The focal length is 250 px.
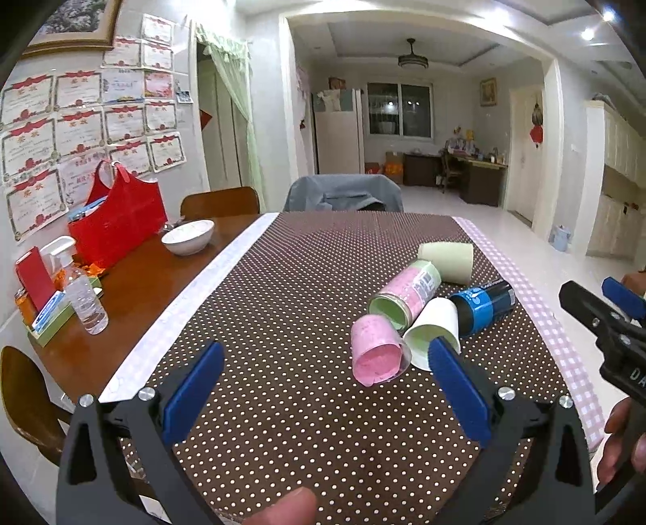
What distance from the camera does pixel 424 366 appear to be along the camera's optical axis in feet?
0.96

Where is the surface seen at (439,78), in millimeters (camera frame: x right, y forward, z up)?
(2357, 3536, 3956)

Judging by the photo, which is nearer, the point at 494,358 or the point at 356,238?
the point at 494,358

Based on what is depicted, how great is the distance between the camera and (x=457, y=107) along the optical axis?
377.6cm

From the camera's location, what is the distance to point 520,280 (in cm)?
42.9

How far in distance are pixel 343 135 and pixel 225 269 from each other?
3646 millimetres

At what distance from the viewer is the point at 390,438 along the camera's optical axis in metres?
0.21

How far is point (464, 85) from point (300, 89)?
3724mm

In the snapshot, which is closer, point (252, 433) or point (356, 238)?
point (252, 433)

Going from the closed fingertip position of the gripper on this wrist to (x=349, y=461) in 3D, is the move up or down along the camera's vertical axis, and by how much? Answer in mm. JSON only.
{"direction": "down", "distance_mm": 155}

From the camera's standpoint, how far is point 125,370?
0.921 feet

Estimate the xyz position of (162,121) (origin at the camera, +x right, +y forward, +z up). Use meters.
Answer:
(-0.904, 0.973, 0.832)

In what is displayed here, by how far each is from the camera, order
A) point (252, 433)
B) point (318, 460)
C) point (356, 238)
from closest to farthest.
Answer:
point (318, 460) → point (252, 433) → point (356, 238)

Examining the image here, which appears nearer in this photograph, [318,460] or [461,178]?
[318,460]

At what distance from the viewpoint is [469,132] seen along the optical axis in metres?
3.94

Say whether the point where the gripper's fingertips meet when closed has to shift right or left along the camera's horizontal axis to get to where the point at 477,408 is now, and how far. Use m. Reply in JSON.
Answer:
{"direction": "right", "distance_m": 0.052}

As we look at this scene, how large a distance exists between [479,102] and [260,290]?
5432mm

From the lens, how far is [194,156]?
4.400 feet

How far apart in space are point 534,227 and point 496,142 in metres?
1.79

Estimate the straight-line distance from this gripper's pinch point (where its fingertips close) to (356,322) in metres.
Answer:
0.19

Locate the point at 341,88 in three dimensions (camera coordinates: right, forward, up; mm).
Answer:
(266, 3259, 2977)

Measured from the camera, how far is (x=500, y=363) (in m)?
0.27

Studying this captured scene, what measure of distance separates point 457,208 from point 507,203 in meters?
1.06

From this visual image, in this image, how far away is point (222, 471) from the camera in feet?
0.58

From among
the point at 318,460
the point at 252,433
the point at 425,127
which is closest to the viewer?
the point at 318,460

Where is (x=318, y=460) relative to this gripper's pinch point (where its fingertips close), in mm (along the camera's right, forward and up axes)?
(-6, 64, -154)

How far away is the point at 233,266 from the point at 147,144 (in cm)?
101.0
